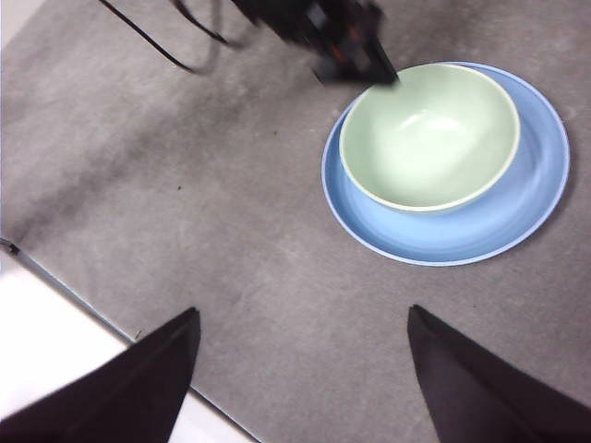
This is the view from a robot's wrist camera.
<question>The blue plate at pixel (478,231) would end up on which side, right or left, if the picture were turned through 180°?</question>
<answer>left</answer>
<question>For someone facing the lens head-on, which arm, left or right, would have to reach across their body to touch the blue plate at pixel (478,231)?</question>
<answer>right</answer>
